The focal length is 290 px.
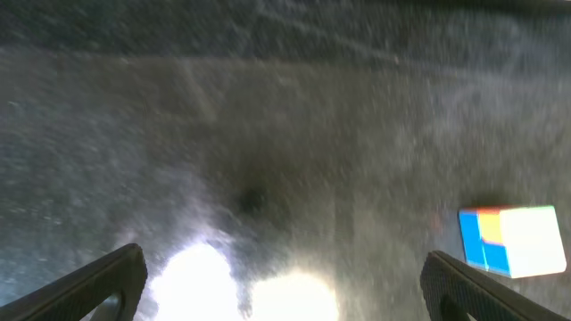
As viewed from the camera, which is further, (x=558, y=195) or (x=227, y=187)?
(x=558, y=195)

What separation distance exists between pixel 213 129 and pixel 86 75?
0.125m

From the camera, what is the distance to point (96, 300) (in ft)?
0.236

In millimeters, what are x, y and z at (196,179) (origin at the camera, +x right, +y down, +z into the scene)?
(-78, 15, 262)

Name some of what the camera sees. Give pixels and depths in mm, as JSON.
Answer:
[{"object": "coloured cube", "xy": [512, 240], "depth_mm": 237}]

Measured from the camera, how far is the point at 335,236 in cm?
26.8

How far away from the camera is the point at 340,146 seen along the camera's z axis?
28.2 centimetres

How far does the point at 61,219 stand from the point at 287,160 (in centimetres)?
19.9

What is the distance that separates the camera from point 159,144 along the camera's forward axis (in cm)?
26.1

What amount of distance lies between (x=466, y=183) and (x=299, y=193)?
0.171 m

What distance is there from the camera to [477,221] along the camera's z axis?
26.4 centimetres

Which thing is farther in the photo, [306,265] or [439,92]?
[439,92]

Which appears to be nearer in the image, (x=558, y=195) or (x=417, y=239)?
(x=417, y=239)

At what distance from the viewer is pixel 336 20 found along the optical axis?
0.302 metres

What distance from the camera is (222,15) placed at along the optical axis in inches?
11.25

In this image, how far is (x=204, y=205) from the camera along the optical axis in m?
0.259

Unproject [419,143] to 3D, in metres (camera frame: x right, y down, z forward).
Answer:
(0.137, -0.020, 0.293)

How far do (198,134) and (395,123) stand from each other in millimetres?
192
